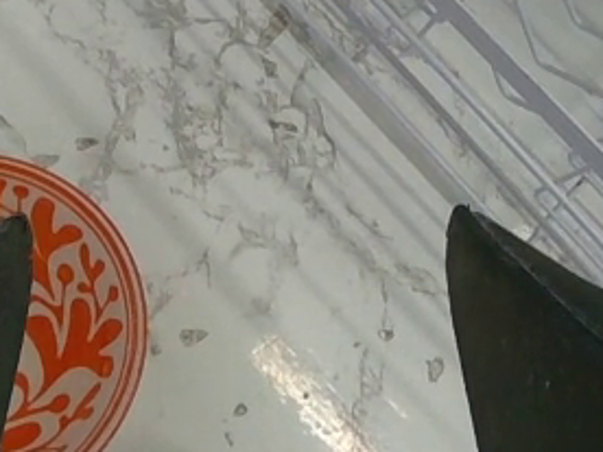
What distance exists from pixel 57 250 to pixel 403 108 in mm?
180

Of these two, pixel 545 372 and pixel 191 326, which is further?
pixel 191 326

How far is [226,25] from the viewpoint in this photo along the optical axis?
386mm

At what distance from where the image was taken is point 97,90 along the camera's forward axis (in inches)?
14.06

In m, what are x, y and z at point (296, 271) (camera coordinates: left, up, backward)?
(0.003, -0.018, -0.363)

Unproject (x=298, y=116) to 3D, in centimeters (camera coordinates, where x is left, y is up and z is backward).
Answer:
(0.2, 5.0, -38.4)

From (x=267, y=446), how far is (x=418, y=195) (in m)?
0.129

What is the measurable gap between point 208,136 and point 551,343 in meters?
0.280

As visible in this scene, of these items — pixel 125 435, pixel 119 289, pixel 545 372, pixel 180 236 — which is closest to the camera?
pixel 545 372

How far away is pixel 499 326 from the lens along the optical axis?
122 millimetres

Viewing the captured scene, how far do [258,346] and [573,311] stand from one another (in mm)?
255

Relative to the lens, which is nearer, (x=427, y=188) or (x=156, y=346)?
(x=156, y=346)

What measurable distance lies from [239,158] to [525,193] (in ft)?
0.457

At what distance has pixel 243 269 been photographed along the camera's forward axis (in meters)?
0.356

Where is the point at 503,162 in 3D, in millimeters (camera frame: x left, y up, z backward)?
(-95, 31, -413)

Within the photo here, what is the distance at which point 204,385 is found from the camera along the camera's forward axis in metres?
0.338

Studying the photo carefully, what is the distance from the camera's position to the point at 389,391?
362 millimetres

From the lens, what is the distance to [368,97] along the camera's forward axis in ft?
1.308

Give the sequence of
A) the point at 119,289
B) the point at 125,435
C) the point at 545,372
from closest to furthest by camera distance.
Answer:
1. the point at 545,372
2. the point at 119,289
3. the point at 125,435

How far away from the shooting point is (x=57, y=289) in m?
0.307

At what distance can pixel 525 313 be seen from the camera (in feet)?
0.363

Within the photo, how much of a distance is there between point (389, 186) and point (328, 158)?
0.031 meters

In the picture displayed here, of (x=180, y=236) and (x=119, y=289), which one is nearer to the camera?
(x=119, y=289)
